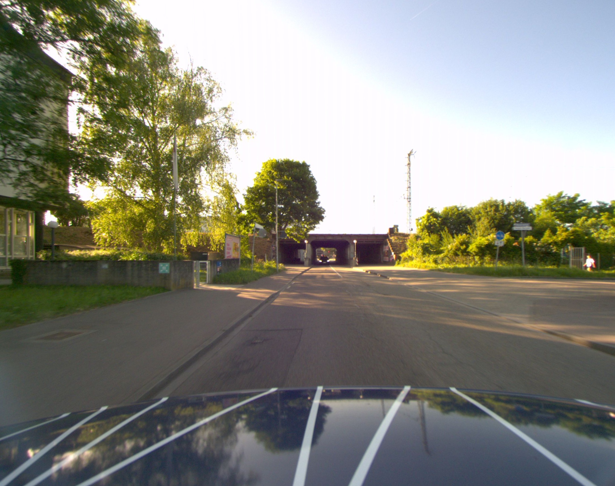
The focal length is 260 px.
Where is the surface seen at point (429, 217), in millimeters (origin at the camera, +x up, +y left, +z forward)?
(4038, -19826, 41143)

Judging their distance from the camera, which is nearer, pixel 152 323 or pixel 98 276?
pixel 152 323

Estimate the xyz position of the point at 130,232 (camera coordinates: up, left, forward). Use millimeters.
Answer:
(769, 13986, 21273)

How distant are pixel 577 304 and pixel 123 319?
1333 cm

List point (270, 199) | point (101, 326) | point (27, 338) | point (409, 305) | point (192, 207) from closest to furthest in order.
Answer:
point (27, 338) → point (101, 326) → point (409, 305) → point (192, 207) → point (270, 199)

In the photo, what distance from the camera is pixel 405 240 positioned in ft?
143

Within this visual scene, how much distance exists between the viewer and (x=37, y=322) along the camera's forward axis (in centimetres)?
587

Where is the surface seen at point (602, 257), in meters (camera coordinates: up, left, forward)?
(-1.22, -24.74, 20.37)

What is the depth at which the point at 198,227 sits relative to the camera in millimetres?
22651

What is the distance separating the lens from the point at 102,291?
980cm

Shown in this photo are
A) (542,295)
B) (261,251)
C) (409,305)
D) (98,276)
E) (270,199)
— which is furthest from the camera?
(261,251)

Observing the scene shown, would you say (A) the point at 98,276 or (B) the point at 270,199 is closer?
(A) the point at 98,276

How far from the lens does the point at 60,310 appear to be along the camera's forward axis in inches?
256

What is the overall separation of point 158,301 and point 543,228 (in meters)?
50.9

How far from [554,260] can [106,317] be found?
101 ft

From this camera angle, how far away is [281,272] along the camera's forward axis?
2429 centimetres

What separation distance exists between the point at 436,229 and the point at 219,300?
128 ft

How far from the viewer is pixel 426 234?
40.7 meters

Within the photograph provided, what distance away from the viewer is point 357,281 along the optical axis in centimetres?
1663

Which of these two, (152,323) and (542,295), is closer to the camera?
(152,323)

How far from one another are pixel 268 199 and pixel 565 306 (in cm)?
2331

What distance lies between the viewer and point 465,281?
15.0m

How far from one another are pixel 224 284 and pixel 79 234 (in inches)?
1322
